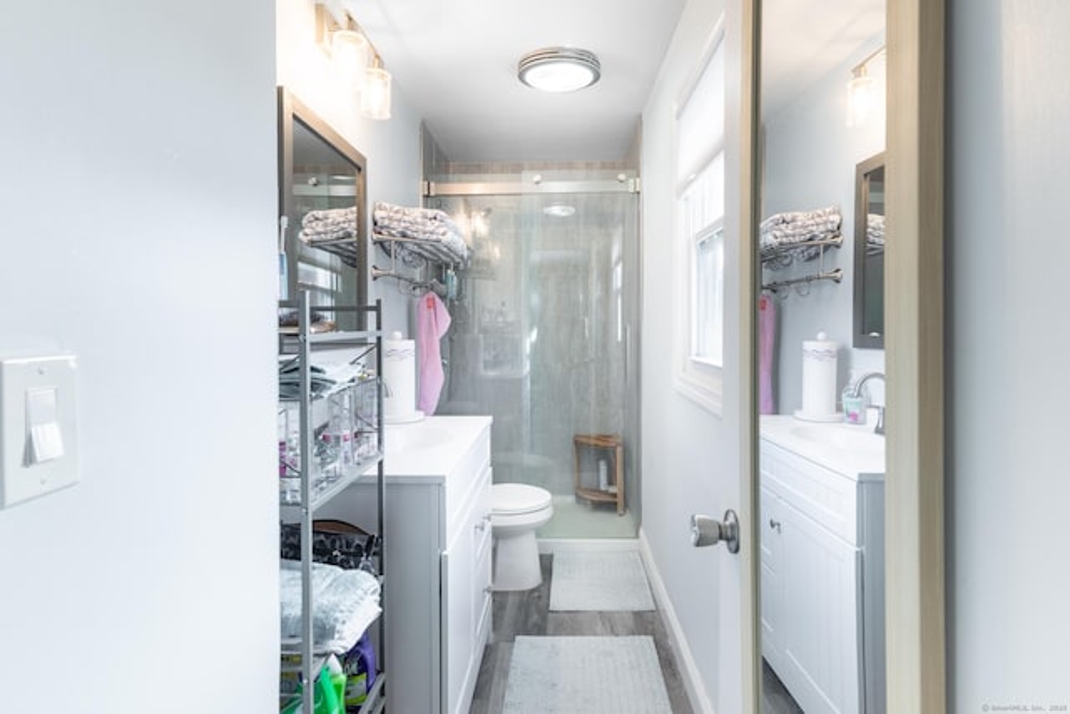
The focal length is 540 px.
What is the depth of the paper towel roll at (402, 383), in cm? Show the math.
Endpoints: (394, 332), (404, 423)
Actual span ≈ 39.1 cm
Span in pixels = √((404 − 394)² + (423 − 332)²) = 92 px
Distance = focal length × actual span ÷ span in pixels = 540 × 39.1 ÷ 92 = 229.5 cm
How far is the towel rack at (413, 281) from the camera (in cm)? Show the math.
Endpoints: (370, 273), (447, 291)
Actual span ≈ 38.8 cm
Span in pixels = √((447 − 370)² + (291 − 273)²) = 79 px
Distance = focal length × actual span ÷ span in pixels = 540 × 38.8 ÷ 79 = 265.2 cm
